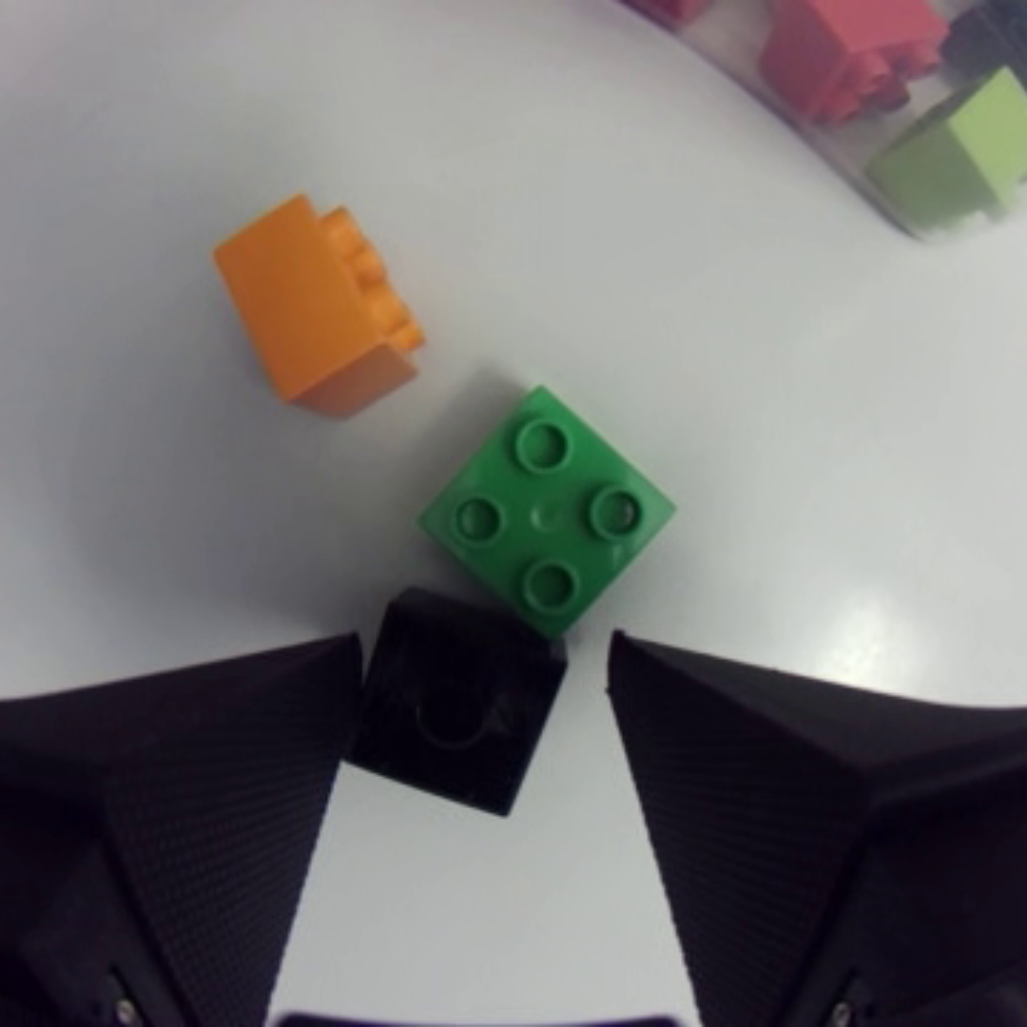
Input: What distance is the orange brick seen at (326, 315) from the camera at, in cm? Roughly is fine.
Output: Close to 10 centimetres.
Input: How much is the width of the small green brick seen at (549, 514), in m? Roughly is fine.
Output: Best guess: 0.03 metres.
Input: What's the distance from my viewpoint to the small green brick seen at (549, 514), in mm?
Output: I'd estimate 107 millimetres.
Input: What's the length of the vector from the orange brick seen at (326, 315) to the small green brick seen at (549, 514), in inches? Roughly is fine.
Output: Looks like 2 inches.
